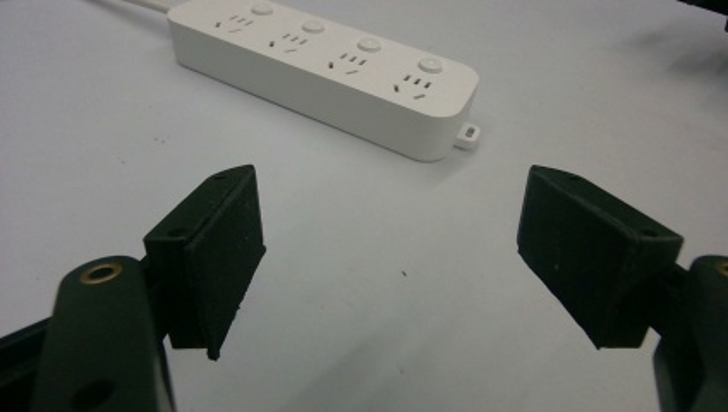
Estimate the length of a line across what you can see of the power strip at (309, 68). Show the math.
Real size ≈ 19.8 cm
Edges: (168, 21), (465, 120)
Apparent size = √((465 − 168)² + (120 − 21)²) = 313 px
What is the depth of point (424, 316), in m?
0.152
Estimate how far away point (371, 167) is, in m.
0.210
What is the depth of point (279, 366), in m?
0.133
